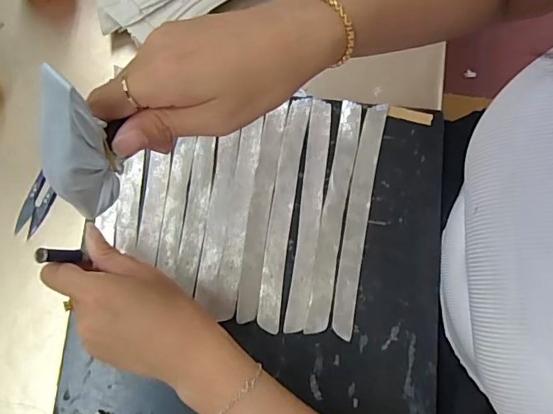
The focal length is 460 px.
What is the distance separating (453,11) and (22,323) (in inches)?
16.78

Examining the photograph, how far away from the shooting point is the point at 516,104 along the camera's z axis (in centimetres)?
25.8

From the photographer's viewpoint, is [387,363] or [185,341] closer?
[185,341]

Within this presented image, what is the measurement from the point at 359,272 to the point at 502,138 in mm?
169

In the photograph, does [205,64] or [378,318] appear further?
[378,318]

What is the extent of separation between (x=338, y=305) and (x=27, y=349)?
27.0 centimetres

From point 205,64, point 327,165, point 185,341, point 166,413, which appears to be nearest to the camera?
point 205,64

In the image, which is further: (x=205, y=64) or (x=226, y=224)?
(x=226, y=224)

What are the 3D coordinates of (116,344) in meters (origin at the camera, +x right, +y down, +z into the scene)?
(-0.103, 0.089, 0.296)

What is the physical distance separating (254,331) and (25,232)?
22.5 cm

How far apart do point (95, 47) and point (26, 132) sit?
0.106m

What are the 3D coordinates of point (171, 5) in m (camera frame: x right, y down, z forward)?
(-0.097, -0.185, 0.419)

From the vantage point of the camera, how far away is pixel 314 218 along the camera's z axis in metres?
0.399

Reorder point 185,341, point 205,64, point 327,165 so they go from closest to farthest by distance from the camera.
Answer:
point 205,64, point 185,341, point 327,165

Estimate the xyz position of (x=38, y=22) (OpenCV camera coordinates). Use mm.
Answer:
(-237, -184, 449)

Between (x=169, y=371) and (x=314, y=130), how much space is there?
23.2 centimetres

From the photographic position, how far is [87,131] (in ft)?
0.701

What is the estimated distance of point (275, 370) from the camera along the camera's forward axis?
0.372 meters

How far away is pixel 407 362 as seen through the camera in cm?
38.3

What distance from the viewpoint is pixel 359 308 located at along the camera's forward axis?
0.389m

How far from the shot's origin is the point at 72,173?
8.89 inches

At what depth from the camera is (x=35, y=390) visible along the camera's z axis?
0.385 meters

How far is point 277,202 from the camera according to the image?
1.305 feet
